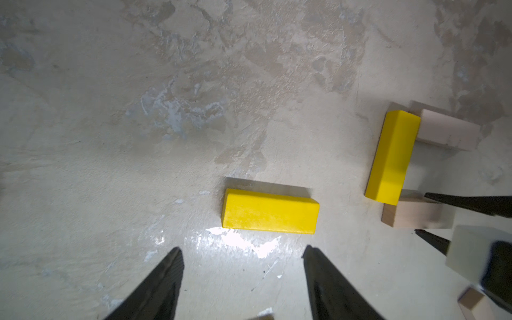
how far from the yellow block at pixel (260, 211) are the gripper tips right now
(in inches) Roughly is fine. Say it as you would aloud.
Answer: Three inches.
